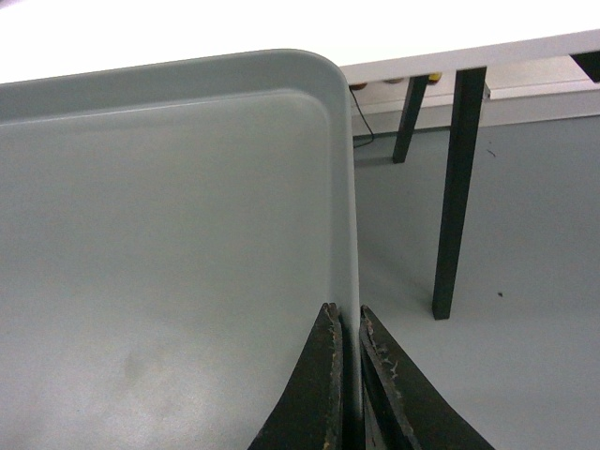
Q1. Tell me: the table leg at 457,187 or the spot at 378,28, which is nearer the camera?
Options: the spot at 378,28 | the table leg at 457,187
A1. the spot at 378,28

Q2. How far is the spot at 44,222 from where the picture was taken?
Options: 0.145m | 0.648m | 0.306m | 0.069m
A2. 0.145m

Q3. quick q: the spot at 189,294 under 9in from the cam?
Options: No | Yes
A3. Yes

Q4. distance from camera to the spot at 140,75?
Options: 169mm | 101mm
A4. 169mm

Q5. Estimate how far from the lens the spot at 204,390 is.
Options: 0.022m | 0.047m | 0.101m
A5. 0.101m

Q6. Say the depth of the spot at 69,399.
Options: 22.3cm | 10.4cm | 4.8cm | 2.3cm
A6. 10.4cm

